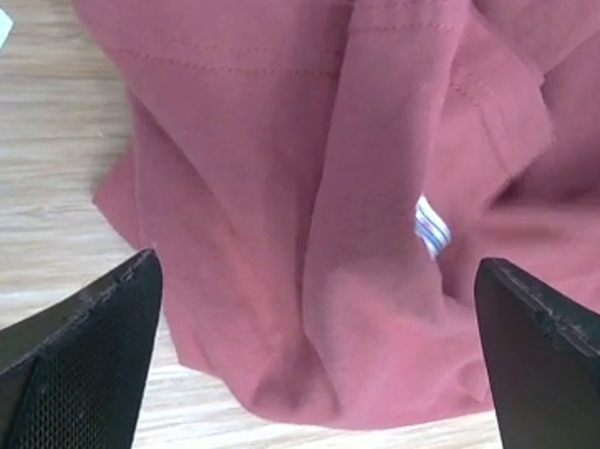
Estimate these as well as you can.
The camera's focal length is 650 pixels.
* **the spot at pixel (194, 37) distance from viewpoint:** 7.4 in.
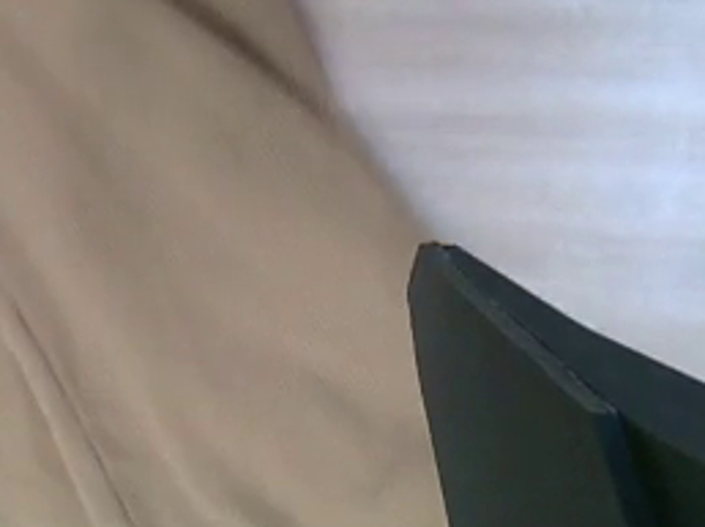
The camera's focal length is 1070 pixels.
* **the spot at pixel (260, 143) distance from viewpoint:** 10.4 in.
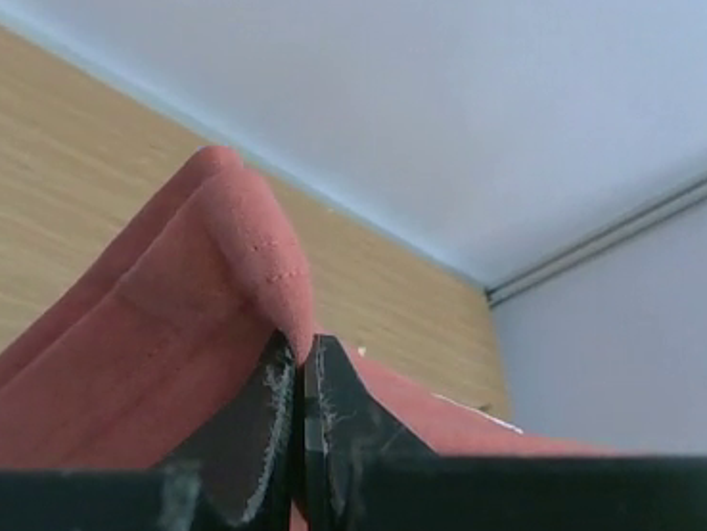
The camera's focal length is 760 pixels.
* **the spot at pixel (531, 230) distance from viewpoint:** 42.5 in.
